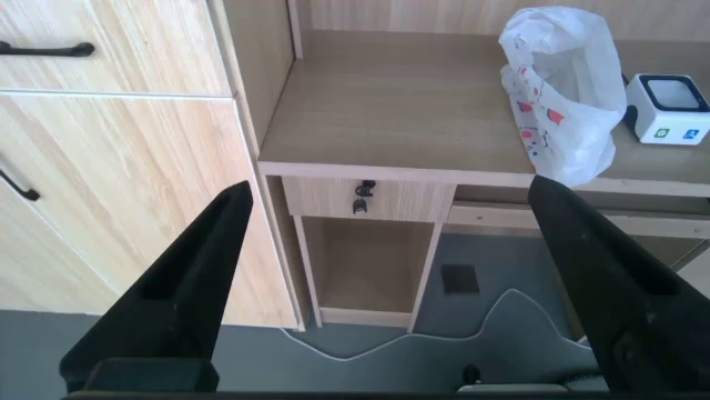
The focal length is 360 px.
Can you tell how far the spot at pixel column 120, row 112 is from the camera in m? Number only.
0.471

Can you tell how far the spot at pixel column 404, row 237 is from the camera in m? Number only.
1.045

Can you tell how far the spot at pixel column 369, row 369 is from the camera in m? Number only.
0.930

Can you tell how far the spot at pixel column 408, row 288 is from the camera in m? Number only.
0.946

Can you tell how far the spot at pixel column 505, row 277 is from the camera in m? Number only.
1.079

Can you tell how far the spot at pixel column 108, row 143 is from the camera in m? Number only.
0.509

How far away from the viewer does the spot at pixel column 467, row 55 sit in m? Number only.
0.718

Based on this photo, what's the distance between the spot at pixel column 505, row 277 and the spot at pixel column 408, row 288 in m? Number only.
0.335

